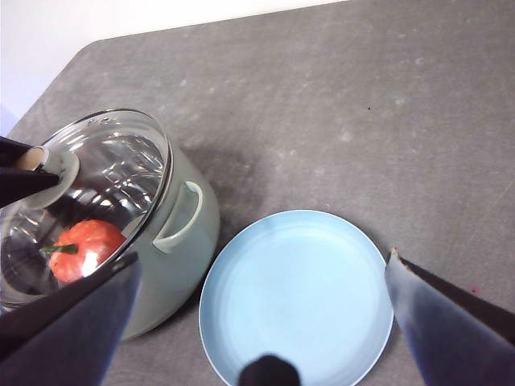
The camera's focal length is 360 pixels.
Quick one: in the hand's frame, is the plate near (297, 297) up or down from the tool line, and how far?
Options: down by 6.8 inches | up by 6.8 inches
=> down by 6.8 inches
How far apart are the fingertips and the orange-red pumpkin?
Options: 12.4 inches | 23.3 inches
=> 12.4 inches
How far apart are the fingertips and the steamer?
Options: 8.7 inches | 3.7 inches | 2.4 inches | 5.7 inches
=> 8.7 inches
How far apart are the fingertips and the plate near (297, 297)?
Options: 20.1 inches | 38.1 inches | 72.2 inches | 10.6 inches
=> 10.6 inches
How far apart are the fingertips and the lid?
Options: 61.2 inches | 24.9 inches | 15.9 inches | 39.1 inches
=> 15.9 inches
